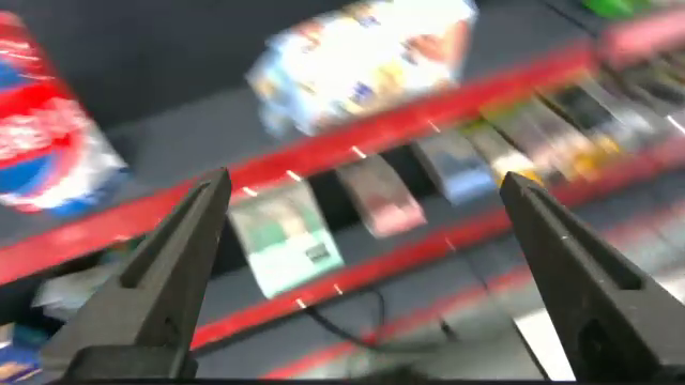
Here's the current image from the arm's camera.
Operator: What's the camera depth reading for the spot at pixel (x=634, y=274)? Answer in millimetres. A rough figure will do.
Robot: 79 millimetres.
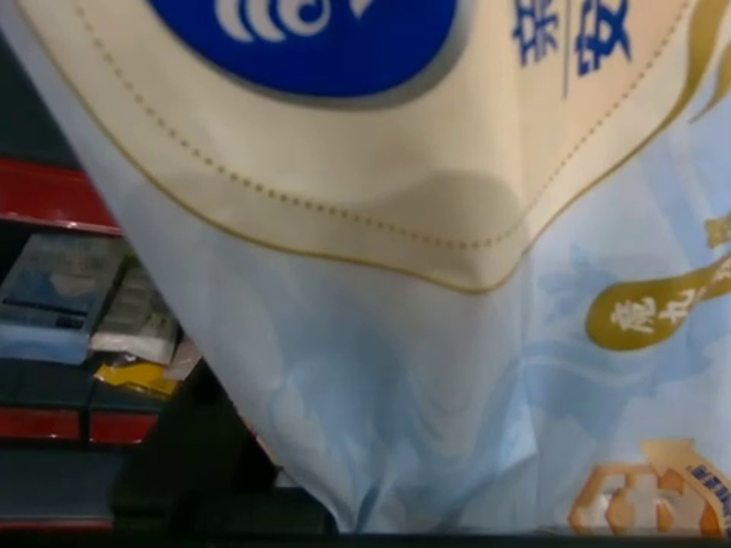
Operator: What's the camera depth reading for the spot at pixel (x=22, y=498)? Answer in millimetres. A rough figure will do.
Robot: 922 millimetres.
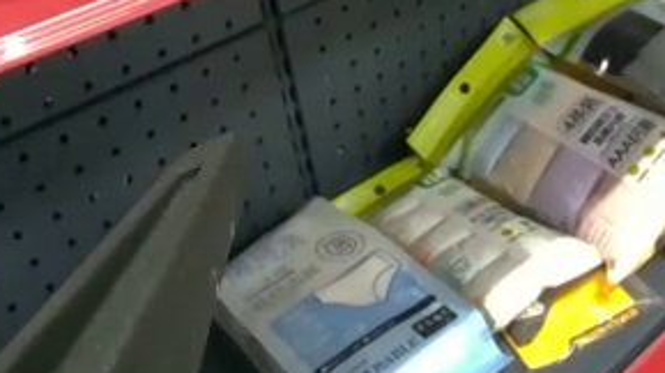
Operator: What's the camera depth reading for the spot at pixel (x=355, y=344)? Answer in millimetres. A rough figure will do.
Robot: 494 millimetres.
